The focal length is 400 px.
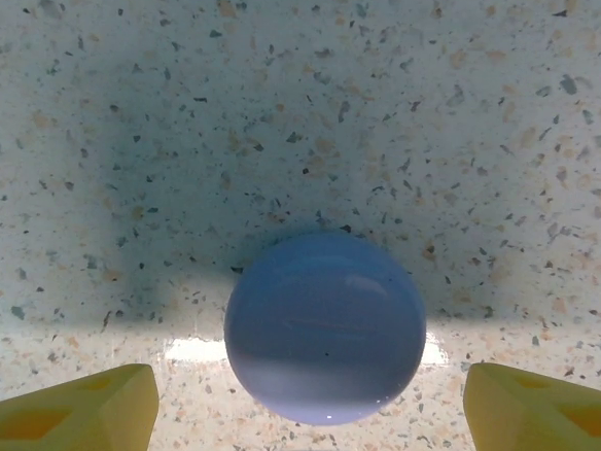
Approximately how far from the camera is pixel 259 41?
3.72 inches

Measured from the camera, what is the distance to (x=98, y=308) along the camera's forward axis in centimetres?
11.1

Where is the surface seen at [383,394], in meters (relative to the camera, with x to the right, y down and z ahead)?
(0.020, 0.041, 0.097)

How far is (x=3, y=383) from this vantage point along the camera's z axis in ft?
0.383

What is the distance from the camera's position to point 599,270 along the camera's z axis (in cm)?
10.7

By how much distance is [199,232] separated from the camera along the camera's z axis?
0.346ft

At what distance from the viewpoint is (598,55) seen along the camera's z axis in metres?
0.094

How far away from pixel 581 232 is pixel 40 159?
14.1cm

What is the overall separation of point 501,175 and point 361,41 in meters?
0.048

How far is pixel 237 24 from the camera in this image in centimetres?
9.4

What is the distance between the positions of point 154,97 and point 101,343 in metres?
0.070

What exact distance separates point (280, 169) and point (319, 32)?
33mm

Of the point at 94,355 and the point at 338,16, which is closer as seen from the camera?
the point at 338,16

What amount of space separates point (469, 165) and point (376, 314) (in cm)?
4.4

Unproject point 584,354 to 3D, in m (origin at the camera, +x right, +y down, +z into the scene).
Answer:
(0.081, 0.037, 0.113)

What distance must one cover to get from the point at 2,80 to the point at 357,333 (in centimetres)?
10.4

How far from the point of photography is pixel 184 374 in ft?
0.379

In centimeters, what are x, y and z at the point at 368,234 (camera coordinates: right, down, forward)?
(1.8, 0.2, 10.5)

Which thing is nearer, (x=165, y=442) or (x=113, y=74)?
(x=113, y=74)

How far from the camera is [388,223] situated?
10.4cm
